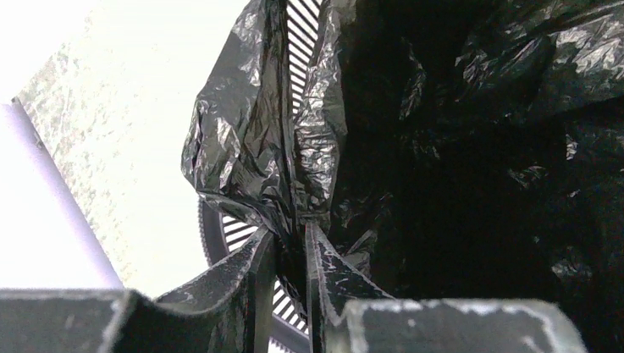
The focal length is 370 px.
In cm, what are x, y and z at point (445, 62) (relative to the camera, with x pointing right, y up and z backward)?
(9.0, 7.7, -24.9)

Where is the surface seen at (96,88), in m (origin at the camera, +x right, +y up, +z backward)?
(-0.359, 0.146, -0.600)

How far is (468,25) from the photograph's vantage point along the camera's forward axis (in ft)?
0.744

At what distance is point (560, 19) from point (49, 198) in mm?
731

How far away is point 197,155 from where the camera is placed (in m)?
0.131

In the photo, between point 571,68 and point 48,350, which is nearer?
point 48,350

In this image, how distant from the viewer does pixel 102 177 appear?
608 millimetres

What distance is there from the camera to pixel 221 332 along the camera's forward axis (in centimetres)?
5.4

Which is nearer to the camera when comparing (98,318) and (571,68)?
(98,318)

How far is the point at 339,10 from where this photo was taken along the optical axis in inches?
6.34

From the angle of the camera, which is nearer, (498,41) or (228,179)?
(228,179)

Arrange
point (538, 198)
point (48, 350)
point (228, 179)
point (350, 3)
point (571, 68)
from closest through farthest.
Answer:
point (48, 350), point (228, 179), point (350, 3), point (571, 68), point (538, 198)

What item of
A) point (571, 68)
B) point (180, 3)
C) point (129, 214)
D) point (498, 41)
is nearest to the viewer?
point (571, 68)

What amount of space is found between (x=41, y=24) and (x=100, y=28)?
0.092 m

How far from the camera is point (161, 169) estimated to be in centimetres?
57.2

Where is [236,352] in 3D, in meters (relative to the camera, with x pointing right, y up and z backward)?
(-0.014, -0.032, -0.065)

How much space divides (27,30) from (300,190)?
667 mm

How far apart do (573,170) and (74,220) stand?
70.5cm

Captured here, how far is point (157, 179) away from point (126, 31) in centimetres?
23.9

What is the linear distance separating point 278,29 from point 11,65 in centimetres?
70.4

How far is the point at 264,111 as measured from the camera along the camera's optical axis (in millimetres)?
136

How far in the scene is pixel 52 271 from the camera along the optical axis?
550 millimetres

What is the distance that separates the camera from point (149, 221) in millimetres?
584
